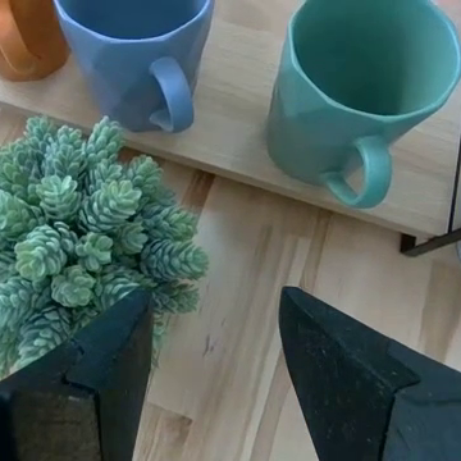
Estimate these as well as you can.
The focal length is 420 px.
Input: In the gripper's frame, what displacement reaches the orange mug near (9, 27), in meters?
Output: left: 0.107 meters, up: 0.085 meters and forward: 0.154 meters
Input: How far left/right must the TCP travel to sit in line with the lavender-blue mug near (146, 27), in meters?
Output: left: 0.038 meters
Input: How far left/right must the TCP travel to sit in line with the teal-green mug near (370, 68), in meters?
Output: right: 0.107 meters
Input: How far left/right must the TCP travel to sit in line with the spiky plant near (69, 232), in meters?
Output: left: 0.062 meters
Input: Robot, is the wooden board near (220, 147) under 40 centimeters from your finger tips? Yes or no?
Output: yes
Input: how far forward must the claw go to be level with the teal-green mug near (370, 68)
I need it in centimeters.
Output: 18.4 centimeters
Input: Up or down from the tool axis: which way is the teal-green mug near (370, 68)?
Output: up
